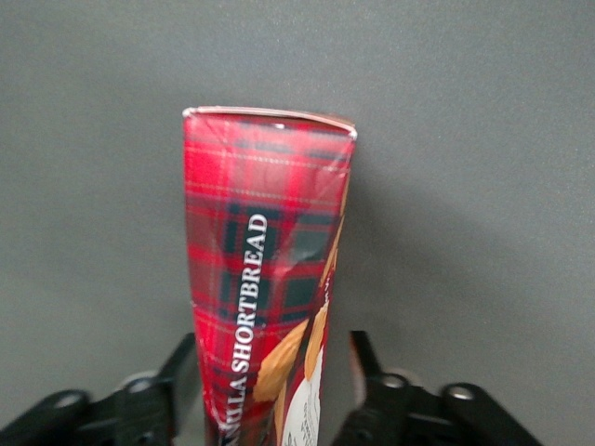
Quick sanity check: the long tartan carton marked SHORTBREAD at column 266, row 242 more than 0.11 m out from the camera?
No
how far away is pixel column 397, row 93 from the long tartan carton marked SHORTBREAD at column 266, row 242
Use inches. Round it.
It comes to 4 in.
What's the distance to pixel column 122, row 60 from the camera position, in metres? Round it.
Approximately 0.17 m.
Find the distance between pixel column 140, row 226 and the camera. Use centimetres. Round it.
Approximately 19 cm.
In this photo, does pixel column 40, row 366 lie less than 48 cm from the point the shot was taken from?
Yes
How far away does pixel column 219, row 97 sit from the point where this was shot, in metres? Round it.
Close to 0.17 m.
